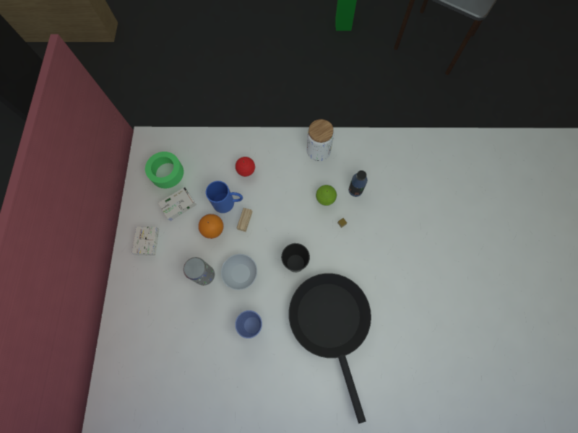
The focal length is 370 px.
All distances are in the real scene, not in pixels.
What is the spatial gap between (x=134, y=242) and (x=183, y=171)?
288 millimetres

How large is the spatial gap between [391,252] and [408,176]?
0.910 ft

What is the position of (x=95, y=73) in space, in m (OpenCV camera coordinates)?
(-1.302, -0.958, 2.454)

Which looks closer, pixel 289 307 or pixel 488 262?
pixel 289 307

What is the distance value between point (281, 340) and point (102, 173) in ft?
2.502

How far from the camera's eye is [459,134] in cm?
128.9

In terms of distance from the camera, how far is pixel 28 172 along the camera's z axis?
2.748 ft

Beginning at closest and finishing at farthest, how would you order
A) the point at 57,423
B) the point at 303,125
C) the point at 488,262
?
the point at 57,423 → the point at 488,262 → the point at 303,125

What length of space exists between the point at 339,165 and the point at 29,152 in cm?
87.6

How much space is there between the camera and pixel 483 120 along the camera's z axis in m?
2.283

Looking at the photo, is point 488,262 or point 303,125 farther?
point 303,125

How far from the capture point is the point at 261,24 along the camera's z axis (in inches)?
100.87

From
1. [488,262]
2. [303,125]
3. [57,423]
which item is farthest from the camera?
[303,125]

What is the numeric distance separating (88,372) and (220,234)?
1.840ft

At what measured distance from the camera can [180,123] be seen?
2.320m

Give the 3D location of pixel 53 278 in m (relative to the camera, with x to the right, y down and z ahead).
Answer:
(-0.597, 0.157, 0.928)

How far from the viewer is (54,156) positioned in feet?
3.039

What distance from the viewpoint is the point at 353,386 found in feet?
3.239

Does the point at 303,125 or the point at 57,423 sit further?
the point at 303,125

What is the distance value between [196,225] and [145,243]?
0.165m

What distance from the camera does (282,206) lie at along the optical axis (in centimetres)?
121.6

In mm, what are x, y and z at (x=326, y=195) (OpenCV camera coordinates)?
(120, -68, 1160)

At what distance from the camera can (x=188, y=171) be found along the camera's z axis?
1.264 metres
